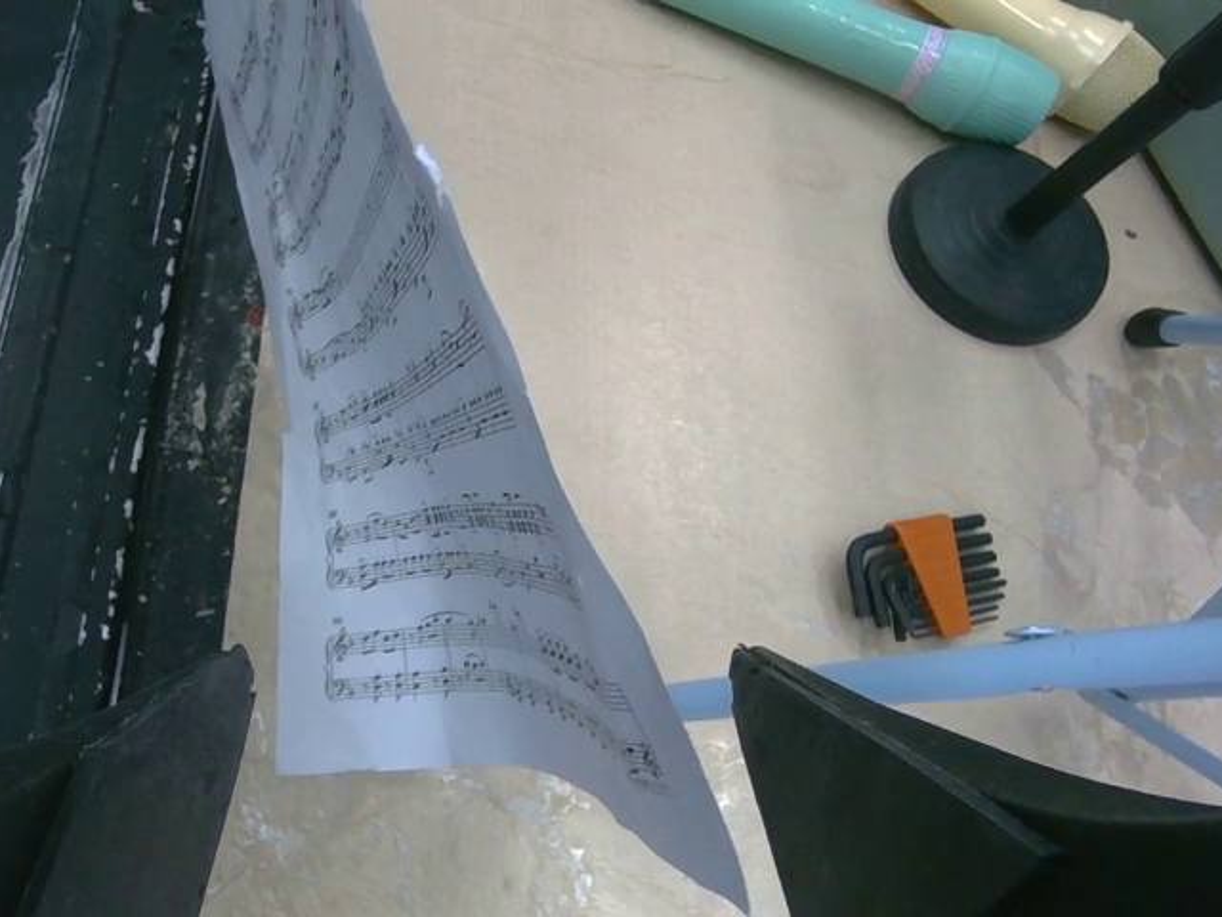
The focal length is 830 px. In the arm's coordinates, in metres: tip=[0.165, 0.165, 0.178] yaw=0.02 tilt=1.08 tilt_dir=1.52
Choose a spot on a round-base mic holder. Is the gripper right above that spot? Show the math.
Round-base mic holder: at (1009, 285)
Going straight down, the gripper lands at: (431, 719)
Error right in the picture ≈ 0.266 m
Error up in the picture ≈ 0.195 m
Picture right, in the arm's axes = (cos(yaw), sin(yaw)) = (cos(0.02), sin(0.02)) = (1.000, 0.020)
Picture up, in the arm's axes = (-sin(yaw), cos(yaw)) = (-0.020, 1.000)
Move = error right · picture right + error up · picture up = 0.266 · (1.000, 0.020) + 0.195 · (-0.020, 1.000) = (0.262, 0.200) m
Target = tip + move = (0.165, 0.165) + (0.262, 0.200) = (0.427, 0.365) m
Length of the move = √(0.262² + 0.200²) = 0.330 m
Lined up (within 0.02 m)? 0.330 ≥ 0.02, so no
